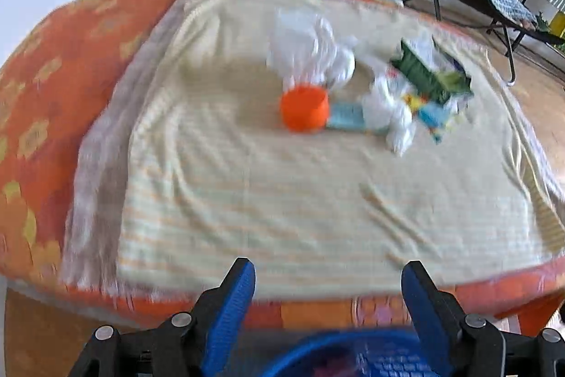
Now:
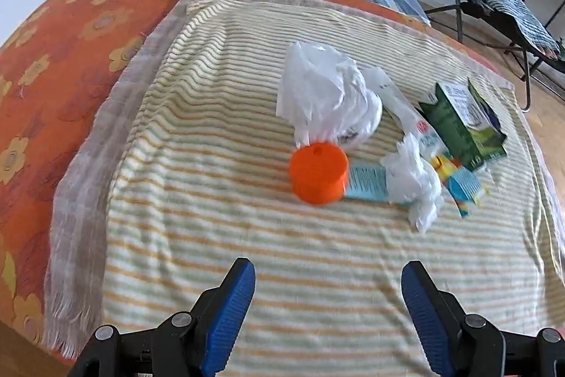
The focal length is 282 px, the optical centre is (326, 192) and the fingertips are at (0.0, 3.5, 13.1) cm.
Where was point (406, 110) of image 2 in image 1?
[377, 62]
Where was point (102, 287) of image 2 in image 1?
[121, 214]
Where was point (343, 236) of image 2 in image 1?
[330, 157]
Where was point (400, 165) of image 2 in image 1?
[373, 100]
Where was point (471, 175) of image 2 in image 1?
[440, 109]
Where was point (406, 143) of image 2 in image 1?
[376, 83]
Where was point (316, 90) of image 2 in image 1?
[296, 42]
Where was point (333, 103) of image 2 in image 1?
[310, 51]
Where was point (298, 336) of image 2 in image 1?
[295, 240]
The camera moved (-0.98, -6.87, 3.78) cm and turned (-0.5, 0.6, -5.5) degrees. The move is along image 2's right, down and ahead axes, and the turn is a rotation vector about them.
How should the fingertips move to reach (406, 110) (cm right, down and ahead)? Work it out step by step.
Same point in image 1: (377, 62)
Lens distortion: too large to triangulate
Depth by eye ≈ 27.1 cm
Right of the camera ≈ 8.2 cm
Down from the camera ≈ -8.4 cm
Offset = (right, down, depth) − fingertips = (8.2, -8.4, 27.1) − (0.0, 3.5, 13.1) = (8.2, -11.9, 14.0) cm
Is that point where the fingertips would close? no
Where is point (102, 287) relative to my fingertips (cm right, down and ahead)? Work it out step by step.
Same point in image 1: (121, 214)
Lens distortion: too large to triangulate
Depth by eye ≈ 13.6 cm
Right of the camera ≈ -15.0 cm
Down from the camera ≈ 6.4 cm
Offset = (right, down, depth) − fingertips = (-15.0, 6.4, 13.6) − (0.0, 3.5, 13.1) = (-15.0, 2.9, 0.5) cm
Is that point where the fingertips would close? no
